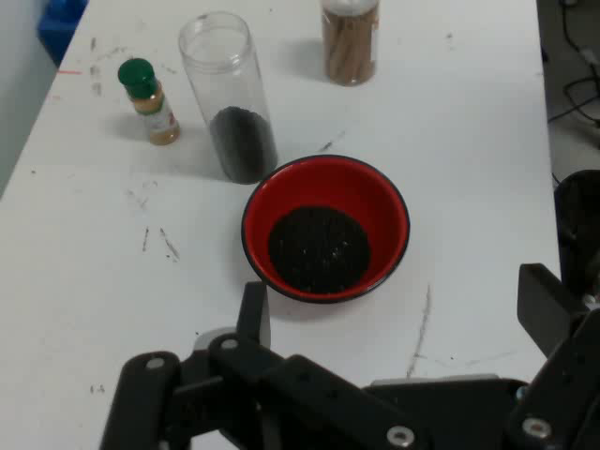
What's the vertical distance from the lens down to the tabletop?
The camera is at 20.1 inches.

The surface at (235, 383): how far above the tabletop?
It's 15.1 inches up.

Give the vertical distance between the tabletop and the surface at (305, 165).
It's 2.2 inches up.

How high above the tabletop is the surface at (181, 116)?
It's 0.0 inches up.

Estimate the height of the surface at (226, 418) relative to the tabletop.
It's 14.7 inches up.

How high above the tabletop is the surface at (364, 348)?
Its height is 0.0 inches.

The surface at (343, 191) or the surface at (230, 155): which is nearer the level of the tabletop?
It's the surface at (343, 191).

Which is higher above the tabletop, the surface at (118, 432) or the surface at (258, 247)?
The surface at (118, 432) is higher.

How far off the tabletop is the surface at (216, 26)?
It's 6.7 inches up.

